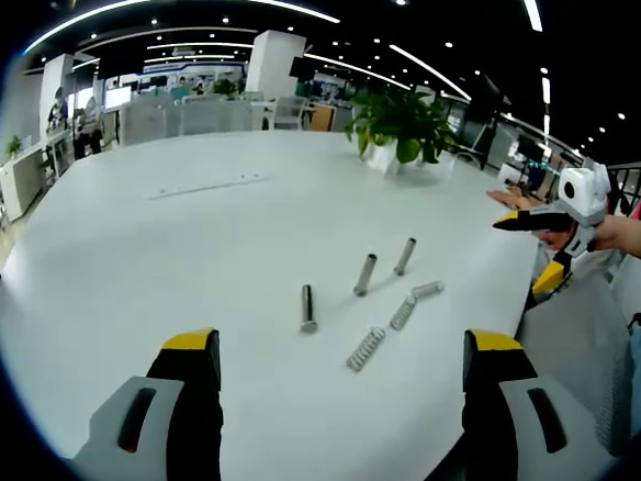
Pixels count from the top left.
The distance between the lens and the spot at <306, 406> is 6.3 in.
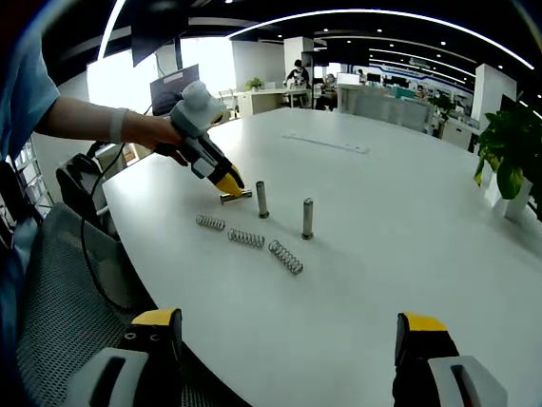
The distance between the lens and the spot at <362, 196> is 13.4 in.
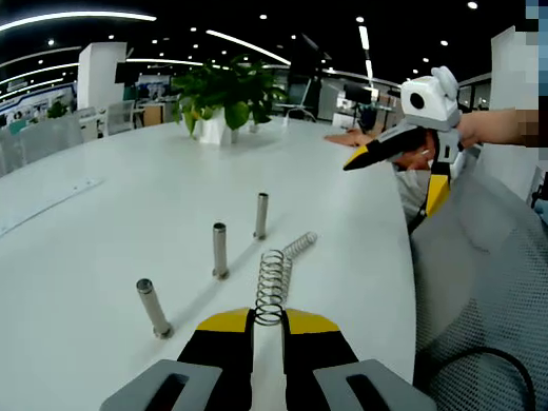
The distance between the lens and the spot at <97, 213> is 10.6 in.
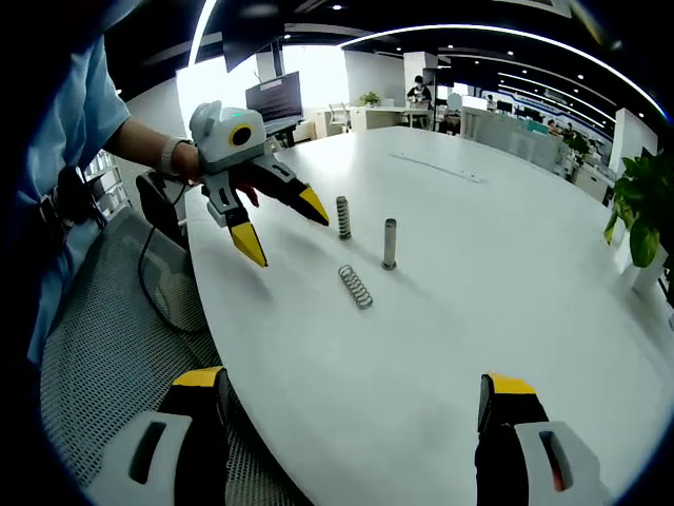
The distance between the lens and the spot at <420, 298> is 8.5 in.
